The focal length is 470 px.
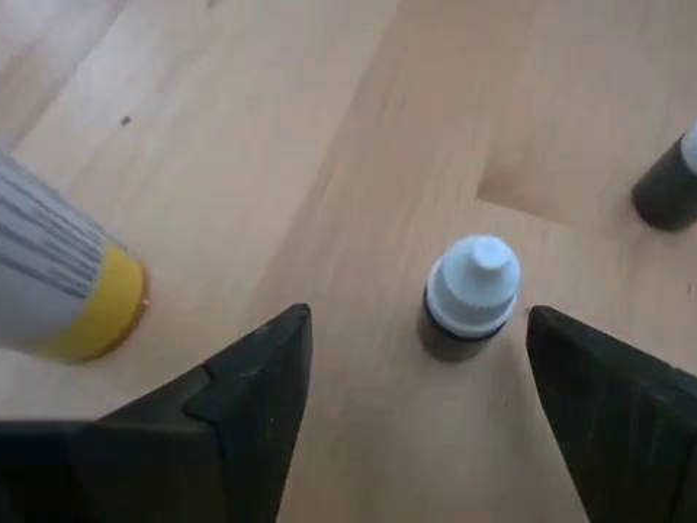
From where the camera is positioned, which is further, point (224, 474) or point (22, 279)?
point (22, 279)

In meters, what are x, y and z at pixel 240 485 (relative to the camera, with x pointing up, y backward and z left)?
(-0.033, -0.071, 0.016)

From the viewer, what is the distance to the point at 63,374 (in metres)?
0.12

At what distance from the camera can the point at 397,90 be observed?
15.2cm

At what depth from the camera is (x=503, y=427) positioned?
0.360 ft

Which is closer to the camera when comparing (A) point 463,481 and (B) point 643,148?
(A) point 463,481

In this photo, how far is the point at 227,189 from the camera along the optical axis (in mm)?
141

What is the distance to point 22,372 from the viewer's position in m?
0.12

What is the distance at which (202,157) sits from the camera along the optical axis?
14.7cm

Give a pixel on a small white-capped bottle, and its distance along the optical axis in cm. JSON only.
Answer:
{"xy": [471, 297], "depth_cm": 8.2}

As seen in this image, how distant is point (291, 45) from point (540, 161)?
9.3 centimetres

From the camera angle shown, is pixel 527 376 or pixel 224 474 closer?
pixel 224 474

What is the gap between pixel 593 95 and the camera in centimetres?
14.7

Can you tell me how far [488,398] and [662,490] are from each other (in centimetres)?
5.2

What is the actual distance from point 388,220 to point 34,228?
0.08 m

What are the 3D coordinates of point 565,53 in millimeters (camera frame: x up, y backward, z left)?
(71, -155, -74)

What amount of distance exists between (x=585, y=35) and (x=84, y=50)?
6.89 inches

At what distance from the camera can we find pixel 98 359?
12.4cm
